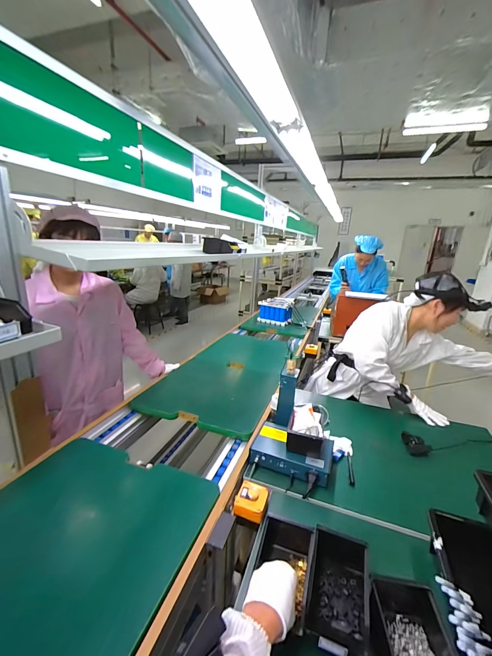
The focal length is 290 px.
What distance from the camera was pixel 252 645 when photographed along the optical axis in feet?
1.220

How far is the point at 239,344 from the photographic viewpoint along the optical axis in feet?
6.037

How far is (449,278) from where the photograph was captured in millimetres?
1181

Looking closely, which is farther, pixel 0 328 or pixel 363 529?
pixel 363 529

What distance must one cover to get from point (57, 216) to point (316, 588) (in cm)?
121.9

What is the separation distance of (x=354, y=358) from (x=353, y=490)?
0.574 m

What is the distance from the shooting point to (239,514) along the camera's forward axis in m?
0.691

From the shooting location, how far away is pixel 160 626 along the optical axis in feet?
1.592

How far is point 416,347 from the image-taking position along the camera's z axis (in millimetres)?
1267

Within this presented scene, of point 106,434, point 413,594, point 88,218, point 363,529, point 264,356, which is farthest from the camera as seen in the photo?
point 264,356

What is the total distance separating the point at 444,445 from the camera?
97.8 cm

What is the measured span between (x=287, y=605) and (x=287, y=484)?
35.4 cm

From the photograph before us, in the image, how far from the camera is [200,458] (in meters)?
1.383

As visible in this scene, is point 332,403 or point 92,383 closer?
point 92,383

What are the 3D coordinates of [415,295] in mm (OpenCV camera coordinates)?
(708, -137, 1222)

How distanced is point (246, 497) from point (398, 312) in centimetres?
93.2

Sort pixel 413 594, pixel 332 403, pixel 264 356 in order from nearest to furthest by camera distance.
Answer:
pixel 413 594, pixel 332 403, pixel 264 356

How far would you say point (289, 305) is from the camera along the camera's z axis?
208.0 centimetres

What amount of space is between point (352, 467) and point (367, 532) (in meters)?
0.205

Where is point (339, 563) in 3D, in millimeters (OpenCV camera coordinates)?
(195, 487, 605)

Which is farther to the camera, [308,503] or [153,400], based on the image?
[153,400]

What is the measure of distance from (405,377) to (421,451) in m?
1.796

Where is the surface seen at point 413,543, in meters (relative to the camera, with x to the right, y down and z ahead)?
(0.385, 0.493, 0.668)
